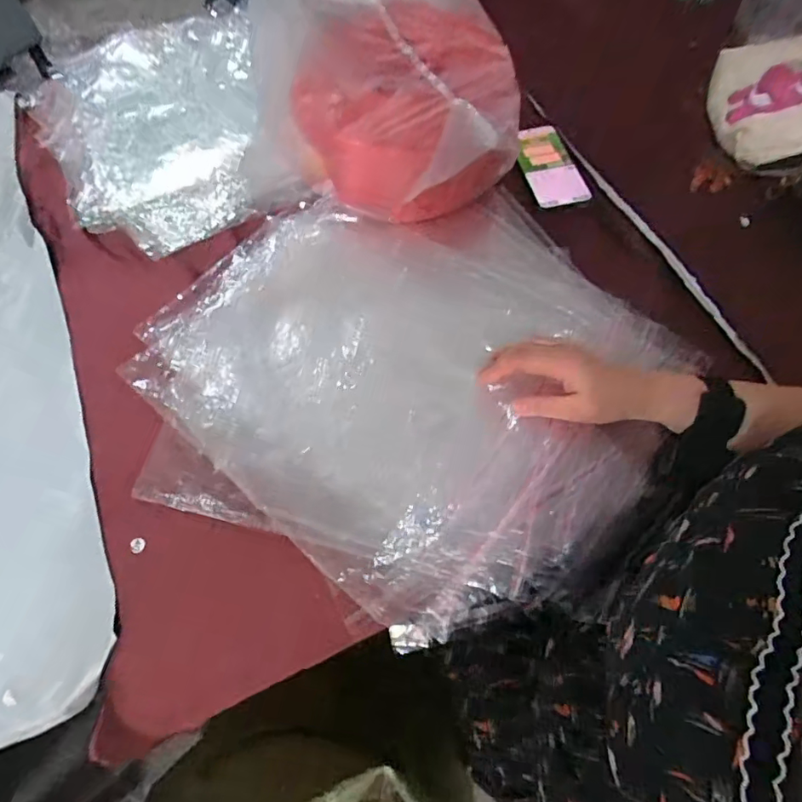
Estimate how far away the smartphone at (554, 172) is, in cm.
71.3
